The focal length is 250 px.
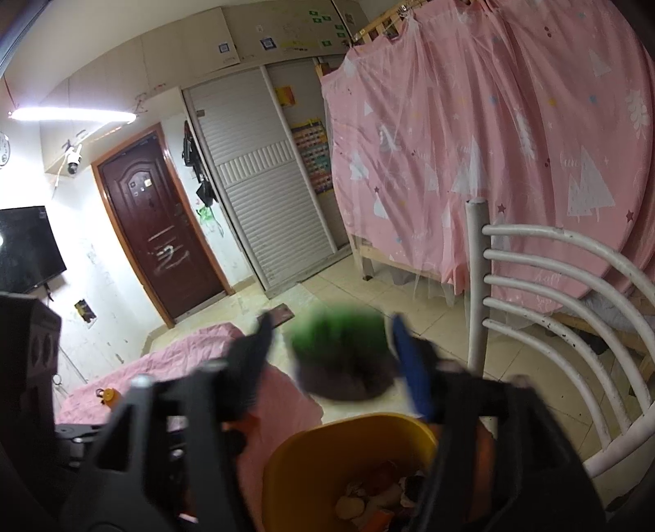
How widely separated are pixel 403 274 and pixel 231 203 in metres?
1.43

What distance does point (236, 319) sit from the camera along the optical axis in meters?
2.06

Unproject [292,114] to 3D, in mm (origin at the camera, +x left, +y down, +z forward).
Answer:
(354, -1299, 2001)

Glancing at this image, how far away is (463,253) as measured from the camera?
0.95 metres

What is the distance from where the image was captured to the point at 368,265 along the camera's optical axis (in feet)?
6.21

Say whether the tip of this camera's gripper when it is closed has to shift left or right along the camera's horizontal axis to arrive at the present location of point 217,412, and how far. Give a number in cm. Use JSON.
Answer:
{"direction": "left", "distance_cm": 3.3}

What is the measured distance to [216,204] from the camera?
2.21m

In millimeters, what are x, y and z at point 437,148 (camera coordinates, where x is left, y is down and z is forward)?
(-455, -473, 945)

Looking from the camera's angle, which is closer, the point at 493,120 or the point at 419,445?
the point at 419,445

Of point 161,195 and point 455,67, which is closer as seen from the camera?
point 455,67

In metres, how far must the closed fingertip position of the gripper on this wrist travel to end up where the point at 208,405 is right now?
0.08

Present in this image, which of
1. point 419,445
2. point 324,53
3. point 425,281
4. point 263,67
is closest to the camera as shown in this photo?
point 419,445

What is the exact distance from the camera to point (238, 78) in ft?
5.46

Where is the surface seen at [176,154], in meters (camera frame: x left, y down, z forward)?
(1.582, -1.054, 2.046)

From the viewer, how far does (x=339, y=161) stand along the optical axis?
1.58 m

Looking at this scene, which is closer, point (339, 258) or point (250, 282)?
point (339, 258)

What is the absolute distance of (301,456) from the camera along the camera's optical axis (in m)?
0.28

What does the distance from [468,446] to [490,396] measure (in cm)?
2.3

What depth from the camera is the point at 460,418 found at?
52 mm

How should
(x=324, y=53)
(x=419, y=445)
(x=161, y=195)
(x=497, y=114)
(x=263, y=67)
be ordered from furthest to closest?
(x=161, y=195) → (x=324, y=53) → (x=263, y=67) → (x=497, y=114) → (x=419, y=445)

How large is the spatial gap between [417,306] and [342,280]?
776mm

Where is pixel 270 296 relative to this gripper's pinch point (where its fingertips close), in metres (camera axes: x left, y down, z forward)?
(0.554, 0.303, 2.072)

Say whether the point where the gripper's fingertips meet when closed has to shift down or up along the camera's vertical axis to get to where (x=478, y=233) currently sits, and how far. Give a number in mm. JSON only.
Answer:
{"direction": "up", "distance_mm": 68}

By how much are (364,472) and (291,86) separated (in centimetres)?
258.0

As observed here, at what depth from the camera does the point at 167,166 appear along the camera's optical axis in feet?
6.74

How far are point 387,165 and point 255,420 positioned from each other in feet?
4.15

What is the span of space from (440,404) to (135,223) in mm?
2946
